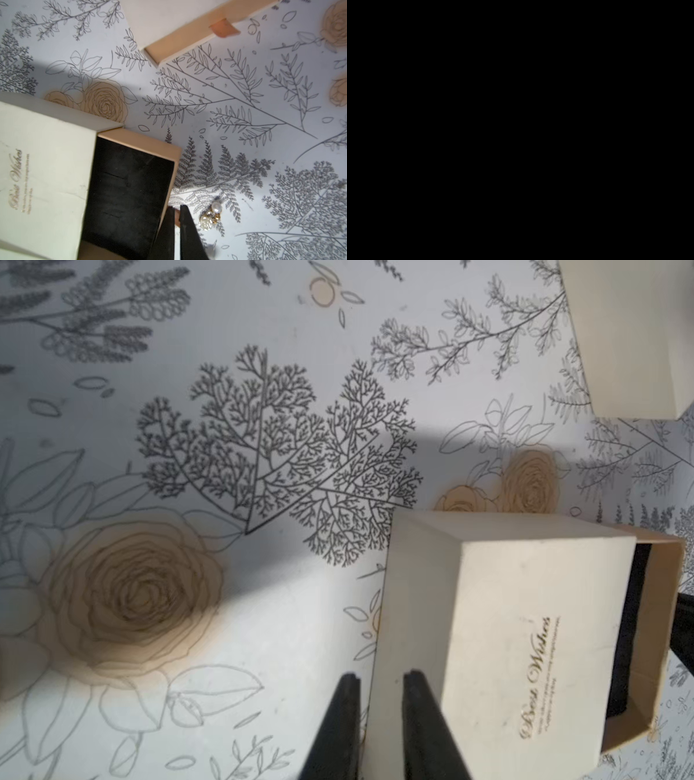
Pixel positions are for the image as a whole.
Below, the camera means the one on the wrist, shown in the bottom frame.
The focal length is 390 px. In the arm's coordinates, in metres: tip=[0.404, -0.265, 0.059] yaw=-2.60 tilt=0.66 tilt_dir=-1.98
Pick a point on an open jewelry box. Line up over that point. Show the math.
Open jewelry box: at (507, 647)
Spot straight below the gripper: (312, 624)
Error right in the picture ≈ 0.048 m
Error up in the picture ≈ -0.004 m
Picture right, in the arm's axes = (cos(yaw), sin(yaw)) = (cos(-2.60), sin(-2.60)) = (-0.857, -0.516)
Picture up, in the arm's axes = (-sin(yaw), cos(yaw)) = (0.516, -0.857)
Move = error right × picture right + error up × picture up = 0.048 × (-0.857, -0.516) + (-0.004) × (0.516, -0.857) = (-0.043, -0.021) m
Target = tip + move = (0.404, -0.265) + (-0.043, -0.021) = (0.361, -0.286) m
Distance to move = √((-0.043)² + (-0.021)²) = 0.048 m
Lined up before the move (within 0.02 m)? 0.048 ≥ 0.02, so no
